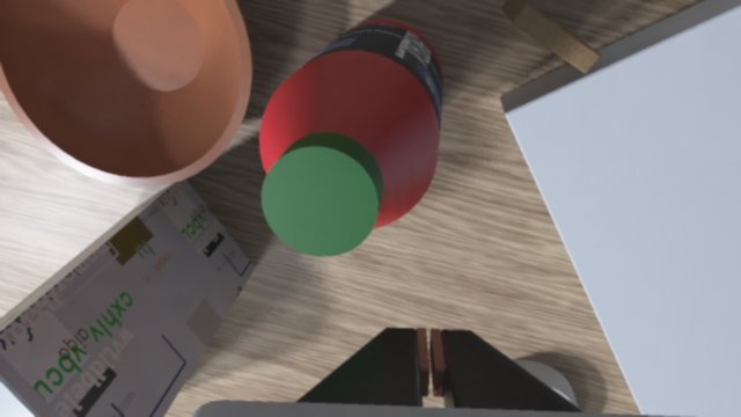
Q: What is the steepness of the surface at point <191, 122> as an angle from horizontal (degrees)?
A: 46°.
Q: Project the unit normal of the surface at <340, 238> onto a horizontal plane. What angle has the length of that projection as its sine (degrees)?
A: 0°.
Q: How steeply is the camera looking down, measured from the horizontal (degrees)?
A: 66°.
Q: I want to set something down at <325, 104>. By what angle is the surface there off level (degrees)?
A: 62°.
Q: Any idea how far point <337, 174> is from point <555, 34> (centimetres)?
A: 11.3cm.
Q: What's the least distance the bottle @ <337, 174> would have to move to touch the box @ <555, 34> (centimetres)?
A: 3.4cm.
